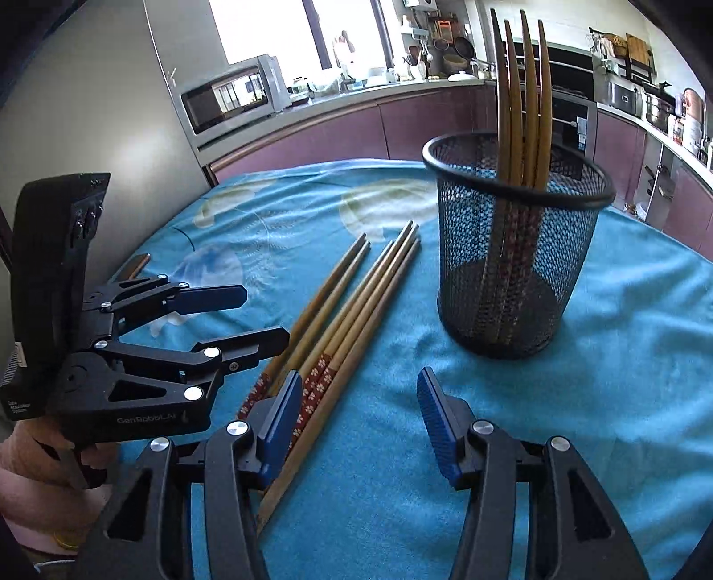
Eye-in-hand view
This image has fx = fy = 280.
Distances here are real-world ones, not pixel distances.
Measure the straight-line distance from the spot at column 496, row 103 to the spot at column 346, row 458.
Roughly 2.246 m.
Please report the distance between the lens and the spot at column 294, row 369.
About 0.148 m.
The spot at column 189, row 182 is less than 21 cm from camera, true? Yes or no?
No
